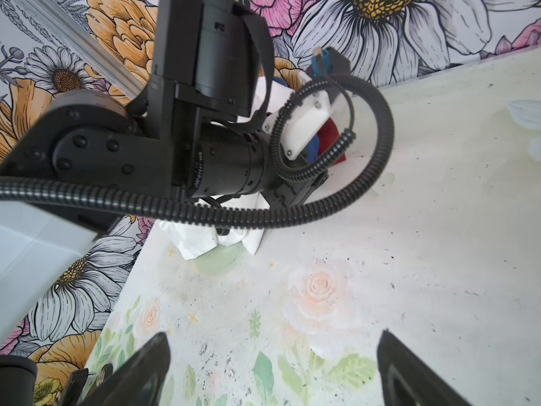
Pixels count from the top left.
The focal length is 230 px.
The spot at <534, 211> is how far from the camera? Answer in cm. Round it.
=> The spot at <534, 211> sits about 21 centimeters away.
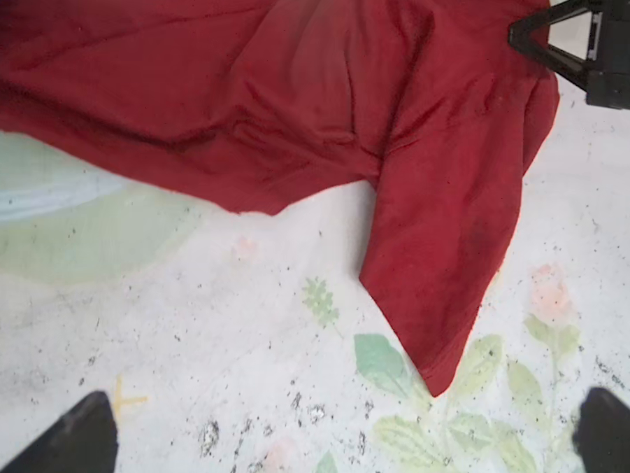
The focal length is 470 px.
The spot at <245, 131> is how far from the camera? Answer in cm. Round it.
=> The spot at <245, 131> sits about 35 centimeters away.
